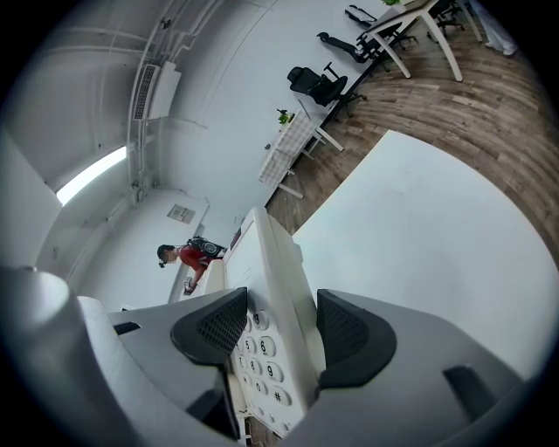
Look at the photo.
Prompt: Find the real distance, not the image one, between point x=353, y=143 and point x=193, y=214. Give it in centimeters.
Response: The distance is about 331.6 cm.

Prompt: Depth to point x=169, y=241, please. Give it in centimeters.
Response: Roughly 208.7 cm.

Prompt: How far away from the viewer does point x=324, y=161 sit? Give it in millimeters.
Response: About 1807 mm from the camera.

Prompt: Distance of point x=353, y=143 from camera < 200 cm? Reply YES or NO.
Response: YES

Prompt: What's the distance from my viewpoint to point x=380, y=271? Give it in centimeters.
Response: It's about 17.0 cm away.

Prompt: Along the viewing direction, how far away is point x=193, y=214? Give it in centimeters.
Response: Roughly 274.3 cm.

